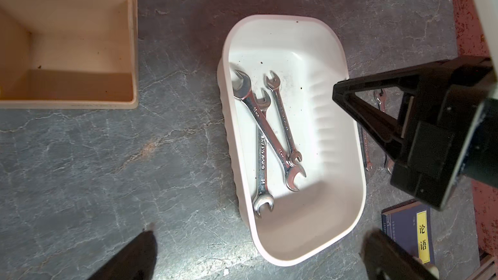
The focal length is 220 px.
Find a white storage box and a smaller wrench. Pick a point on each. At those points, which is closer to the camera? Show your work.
White storage box: at (293, 46), depth ≈ 30.3 cm
Smaller wrench: at (263, 198), depth ≈ 27.4 cm
Comparison: 27.4 < 30.3
Closer to the camera: smaller wrench
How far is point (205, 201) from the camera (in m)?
0.252
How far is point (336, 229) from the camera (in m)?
0.261
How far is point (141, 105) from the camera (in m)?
0.230
